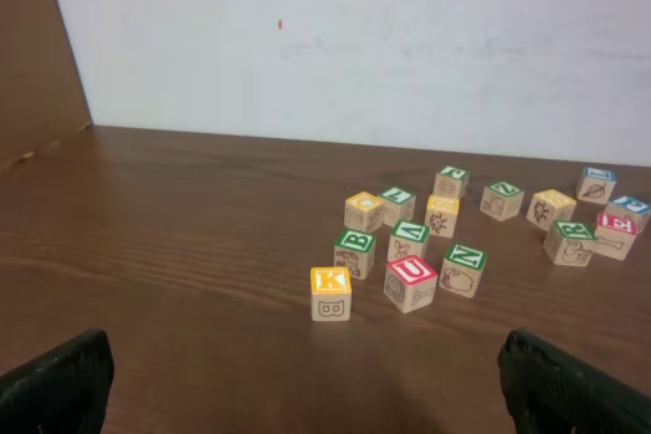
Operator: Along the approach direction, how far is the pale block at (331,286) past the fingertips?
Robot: 17.9 centimetres
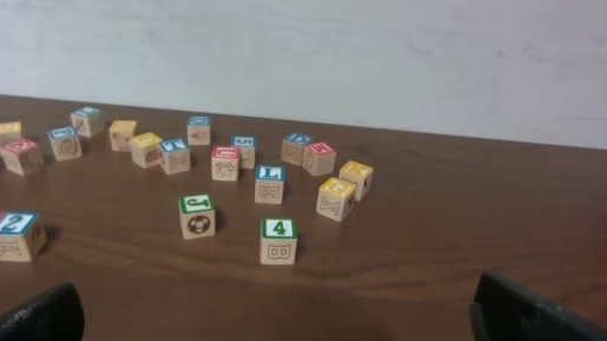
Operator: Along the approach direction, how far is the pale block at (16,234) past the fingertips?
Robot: 18.8 centimetres
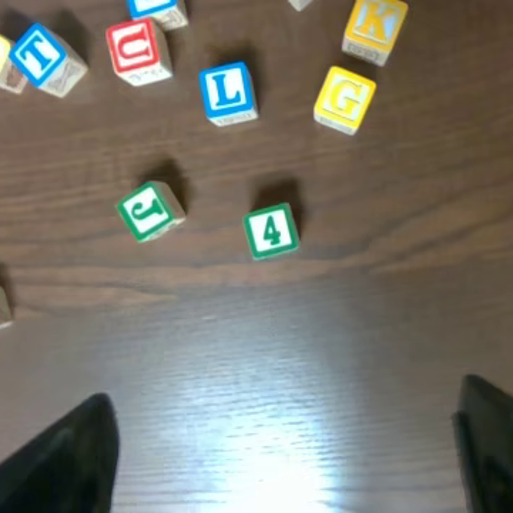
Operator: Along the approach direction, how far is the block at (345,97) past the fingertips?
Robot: 22.5 centimetres
